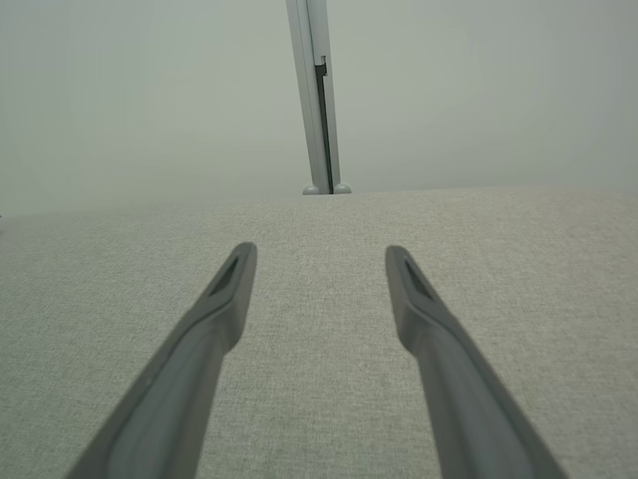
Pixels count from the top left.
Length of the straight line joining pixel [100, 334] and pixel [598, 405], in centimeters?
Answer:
34.1
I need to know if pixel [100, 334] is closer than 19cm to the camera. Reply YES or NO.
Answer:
NO.
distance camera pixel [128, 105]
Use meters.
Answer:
0.697
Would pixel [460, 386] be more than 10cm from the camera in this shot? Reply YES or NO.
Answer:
NO.
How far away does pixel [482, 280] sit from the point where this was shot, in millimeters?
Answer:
260
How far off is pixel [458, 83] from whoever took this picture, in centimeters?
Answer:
57.4
